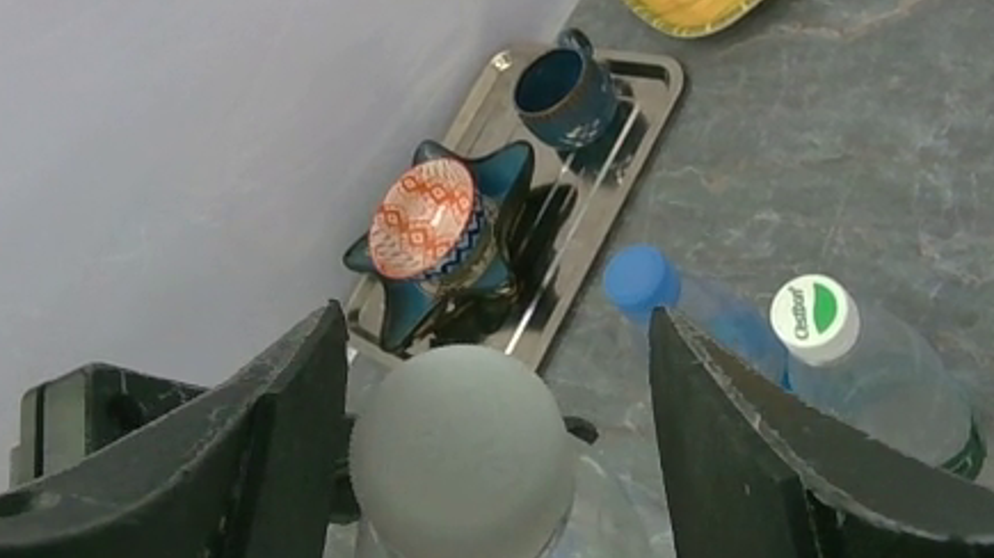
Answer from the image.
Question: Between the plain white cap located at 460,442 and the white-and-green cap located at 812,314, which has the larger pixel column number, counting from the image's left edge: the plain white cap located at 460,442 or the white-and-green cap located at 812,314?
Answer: the white-and-green cap

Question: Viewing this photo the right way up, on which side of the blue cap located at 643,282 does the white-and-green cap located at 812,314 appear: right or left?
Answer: right

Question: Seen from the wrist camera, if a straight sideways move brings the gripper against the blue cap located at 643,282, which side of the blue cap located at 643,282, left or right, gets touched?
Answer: left

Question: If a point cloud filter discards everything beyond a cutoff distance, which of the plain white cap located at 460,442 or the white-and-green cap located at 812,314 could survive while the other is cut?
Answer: the plain white cap

